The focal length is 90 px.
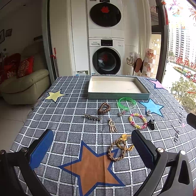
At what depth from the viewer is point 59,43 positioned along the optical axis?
1.05m

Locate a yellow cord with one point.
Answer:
(129, 148)

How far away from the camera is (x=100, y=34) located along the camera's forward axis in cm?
125.2

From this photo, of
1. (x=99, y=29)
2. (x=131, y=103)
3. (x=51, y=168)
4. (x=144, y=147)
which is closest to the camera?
(x=144, y=147)

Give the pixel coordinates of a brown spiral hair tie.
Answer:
[104,108]

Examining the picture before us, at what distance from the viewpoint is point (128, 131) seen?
265 mm

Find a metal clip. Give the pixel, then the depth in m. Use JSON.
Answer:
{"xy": [92, 117], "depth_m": 0.310}

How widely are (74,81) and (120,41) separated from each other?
123.2cm

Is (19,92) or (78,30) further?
(78,30)

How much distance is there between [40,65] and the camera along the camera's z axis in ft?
4.27

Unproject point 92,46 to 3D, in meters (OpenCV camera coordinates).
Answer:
(-0.069, -0.845, 1.369)

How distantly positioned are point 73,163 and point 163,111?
397mm

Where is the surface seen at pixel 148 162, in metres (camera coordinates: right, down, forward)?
(0.048, 0.057, 0.060)

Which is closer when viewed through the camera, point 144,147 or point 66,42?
point 144,147

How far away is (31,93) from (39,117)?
3.060 feet

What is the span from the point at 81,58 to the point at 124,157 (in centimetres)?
159.3

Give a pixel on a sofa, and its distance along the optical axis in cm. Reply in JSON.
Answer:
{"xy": [23, 86], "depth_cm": 91.8}

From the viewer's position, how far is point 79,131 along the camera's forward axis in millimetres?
268

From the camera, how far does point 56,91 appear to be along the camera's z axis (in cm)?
47.5

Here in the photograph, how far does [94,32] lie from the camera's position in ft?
4.03

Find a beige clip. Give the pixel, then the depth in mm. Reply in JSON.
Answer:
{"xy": [112, 125], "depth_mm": 285}

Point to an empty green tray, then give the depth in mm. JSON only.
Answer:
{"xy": [119, 96], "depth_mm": 396}

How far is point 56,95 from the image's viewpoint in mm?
446
